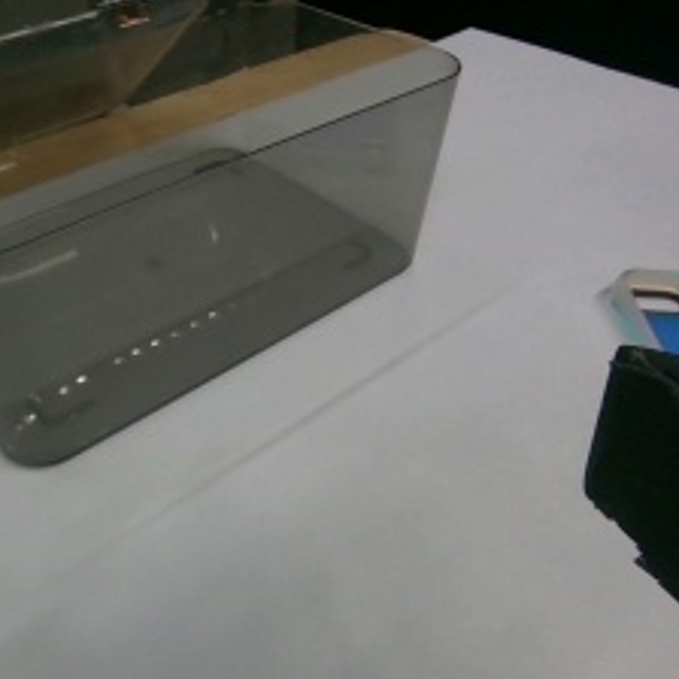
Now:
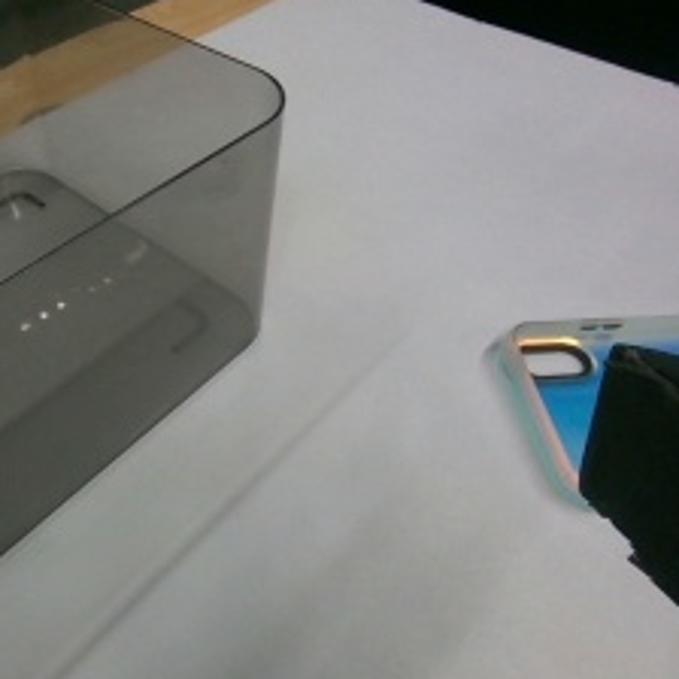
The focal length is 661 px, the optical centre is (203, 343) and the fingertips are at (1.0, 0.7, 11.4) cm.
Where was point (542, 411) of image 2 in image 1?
[649, 334]
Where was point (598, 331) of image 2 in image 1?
out of view
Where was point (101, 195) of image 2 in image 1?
[289, 168]
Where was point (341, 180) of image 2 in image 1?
[480, 175]
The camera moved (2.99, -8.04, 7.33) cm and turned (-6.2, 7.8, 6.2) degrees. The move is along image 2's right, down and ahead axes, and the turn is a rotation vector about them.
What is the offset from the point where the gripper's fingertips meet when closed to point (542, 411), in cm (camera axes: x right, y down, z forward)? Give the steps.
In image 1: (649, 334)
Lens distortion: small
Corrected for the turn = (649, 334) rotated by (6.2, -7.8, -6.2) degrees = (525, 225)
Parallax in y = 225 - 411 = -186 px
Pixels from centre = 225 - 343 = -118 px
Depth = (focal length * move down - pixels from centre * move ahead) / parallax = (661 * (-8.04) - (-118) * 7.33) / (-186) = (-5314.44 - (-864.94)) / (-186) = -4449.5 / (-186) = 23.9 cm
Right of the camera = (x - centre x) * depth / focal length = (542 - 203) * 23.9 / 661 = 12.3 cm
Down from the camera = (y - centre y) * depth / focal length = (411 - 343) * 23.9 / 661 = 2.5 cm
From the fingertips = (right, down, depth) - fingertips = (12.3, 2.5, 23.9) - (1.0, 0.7, 11.4) = (11.3, 1.8, 12.5) cm
Between the fingers? no
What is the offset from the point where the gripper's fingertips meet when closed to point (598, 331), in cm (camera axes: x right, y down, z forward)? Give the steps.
In image 1: out of view, so can't triangulate
Estimated depth: about 26.1 cm
Right of the camera: about 15.8 cm
Down from the camera: about -0.5 cm
From the fingertips = (right, down, depth) - fingertips = (15.8, -0.5, 26.1) - (1.0, 0.7, 11.4) = (14.8, -1.2, 14.7) cm
Between the fingers? no
